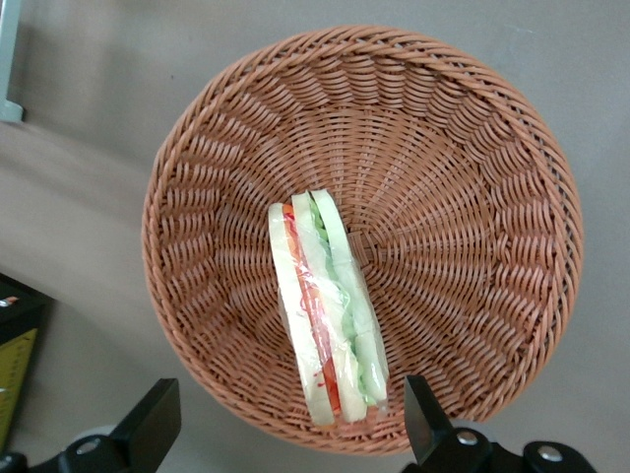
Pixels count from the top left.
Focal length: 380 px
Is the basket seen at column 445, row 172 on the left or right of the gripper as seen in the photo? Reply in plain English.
Right for the basket.

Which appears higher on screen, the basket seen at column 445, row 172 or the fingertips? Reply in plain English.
The basket seen at column 445, row 172 is higher in the 2D image.

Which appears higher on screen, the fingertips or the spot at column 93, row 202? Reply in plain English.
The spot at column 93, row 202 is higher in the image.

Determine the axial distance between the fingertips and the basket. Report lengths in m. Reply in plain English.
The basket is 0.128m ahead.

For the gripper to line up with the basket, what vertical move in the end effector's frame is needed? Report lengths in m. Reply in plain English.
Nudge it 0.083m up.

